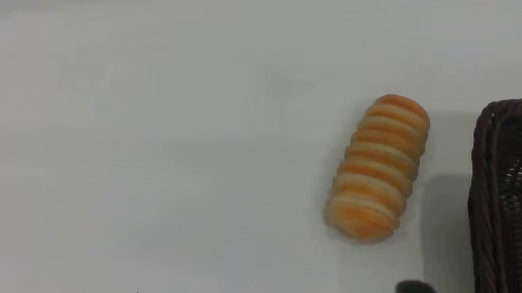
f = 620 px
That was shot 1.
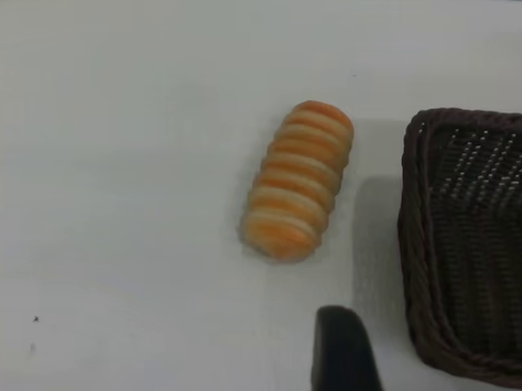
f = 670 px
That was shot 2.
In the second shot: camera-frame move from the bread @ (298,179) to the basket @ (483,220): 15 centimetres to the right, 3 centimetres down and 3 centimetres forward
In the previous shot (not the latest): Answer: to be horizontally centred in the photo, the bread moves left.
